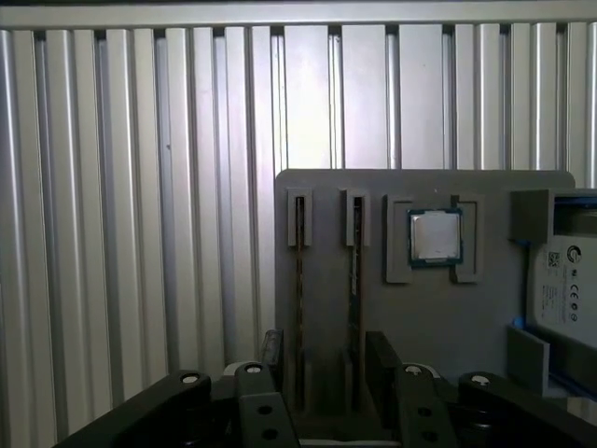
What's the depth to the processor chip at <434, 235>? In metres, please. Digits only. 0.238
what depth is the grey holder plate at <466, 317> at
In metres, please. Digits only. 0.253
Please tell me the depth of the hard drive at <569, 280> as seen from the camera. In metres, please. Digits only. 0.211
